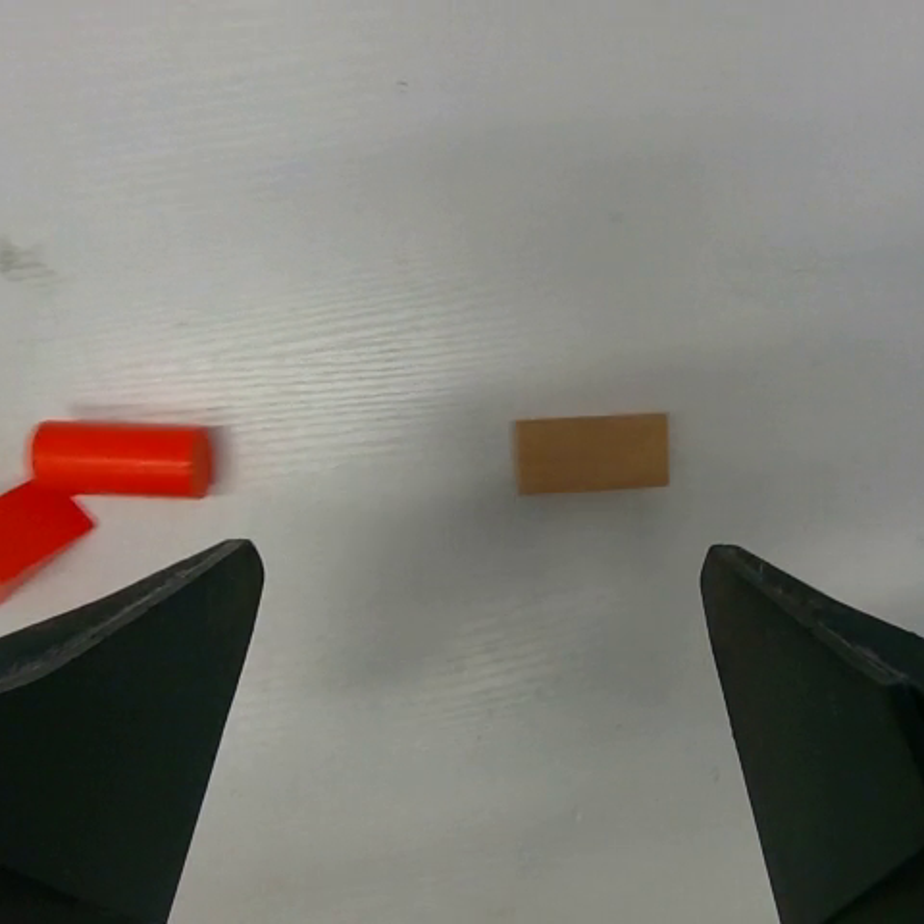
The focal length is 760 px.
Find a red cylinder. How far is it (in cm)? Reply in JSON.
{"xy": [81, 457], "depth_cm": 24.2}
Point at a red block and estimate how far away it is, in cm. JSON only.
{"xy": [0, 543], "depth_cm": 24.3}
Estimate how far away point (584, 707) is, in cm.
28.2
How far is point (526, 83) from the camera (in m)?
0.262
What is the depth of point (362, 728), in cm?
27.6
